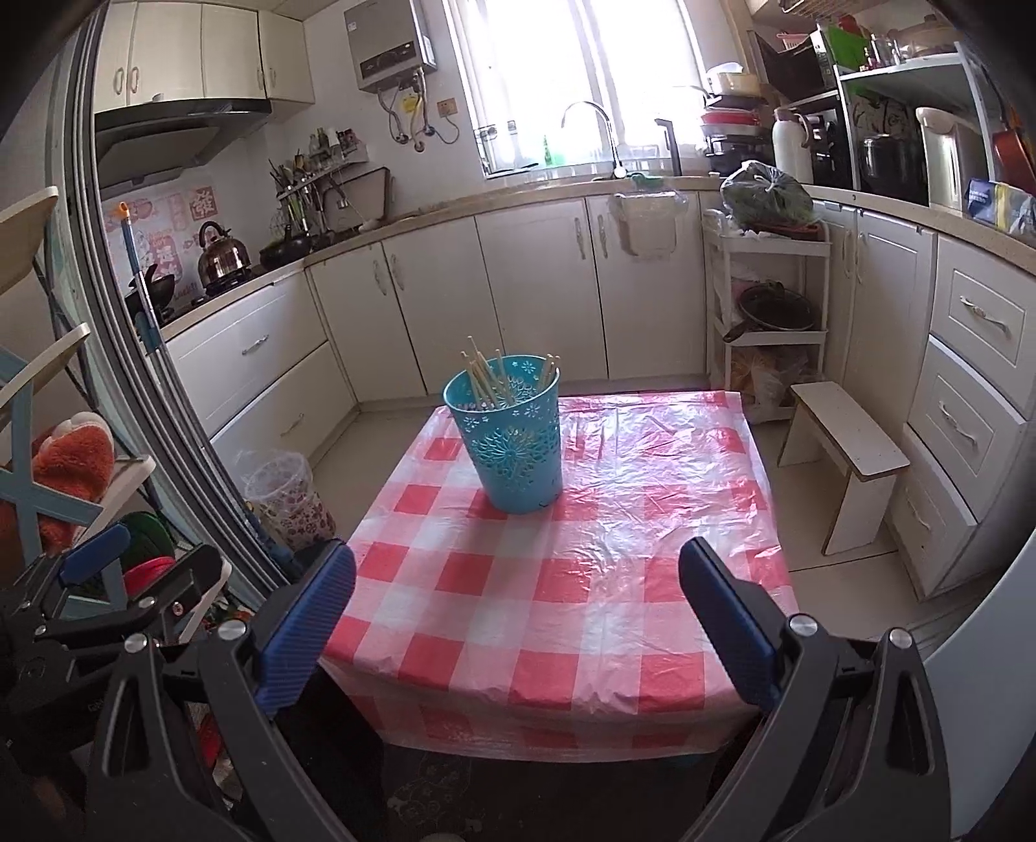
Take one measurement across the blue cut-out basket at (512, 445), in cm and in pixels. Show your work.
True span ≈ 10.5 cm
Edges: (468, 450), (559, 420)
Apparent span = √((559 − 468)² + (450 − 420)²) = 96 px
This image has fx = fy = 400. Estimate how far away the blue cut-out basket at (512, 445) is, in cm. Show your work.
Distance from the camera = focal length × true span / apparent span = 400 × 10.5 / 96 = 43.8 cm
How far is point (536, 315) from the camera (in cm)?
135.9
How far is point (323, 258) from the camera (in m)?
1.345
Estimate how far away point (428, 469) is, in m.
0.589
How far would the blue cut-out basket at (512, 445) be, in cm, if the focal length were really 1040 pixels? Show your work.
Distance from the camera = focal length × true span / apparent span = 1040 × 10.5 / 96 = 113.8 cm
